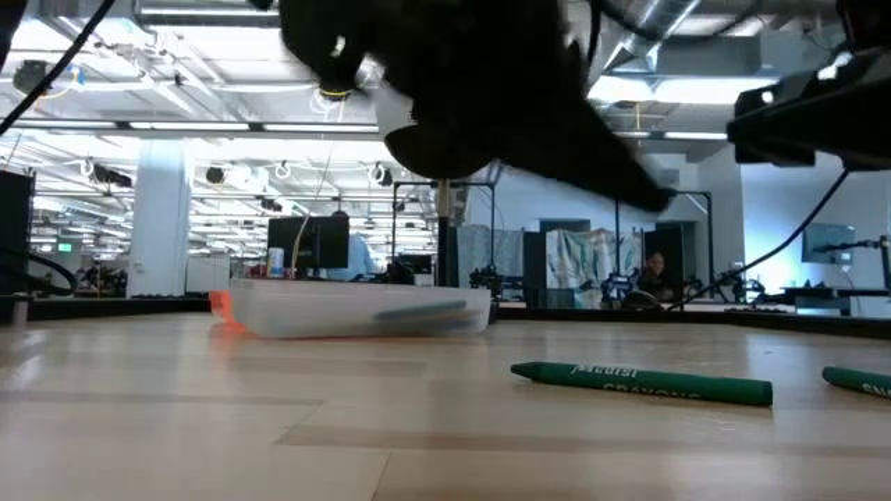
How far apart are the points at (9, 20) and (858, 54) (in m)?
0.603
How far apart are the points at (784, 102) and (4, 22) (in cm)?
55.7
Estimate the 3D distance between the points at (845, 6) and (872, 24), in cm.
1.9
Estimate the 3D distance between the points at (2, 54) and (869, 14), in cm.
60.7
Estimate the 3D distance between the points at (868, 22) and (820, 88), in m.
0.040
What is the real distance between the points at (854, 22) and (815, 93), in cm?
4.7
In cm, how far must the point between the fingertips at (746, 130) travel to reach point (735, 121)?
1.2
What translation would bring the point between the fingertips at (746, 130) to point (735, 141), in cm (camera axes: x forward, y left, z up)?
1.1, -0.1, -0.4
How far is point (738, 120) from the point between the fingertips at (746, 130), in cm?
1.2
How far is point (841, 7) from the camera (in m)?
0.275
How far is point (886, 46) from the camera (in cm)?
26.6
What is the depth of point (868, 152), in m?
0.237
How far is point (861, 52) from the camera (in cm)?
28.0
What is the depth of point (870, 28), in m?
0.269
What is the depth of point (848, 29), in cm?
27.9
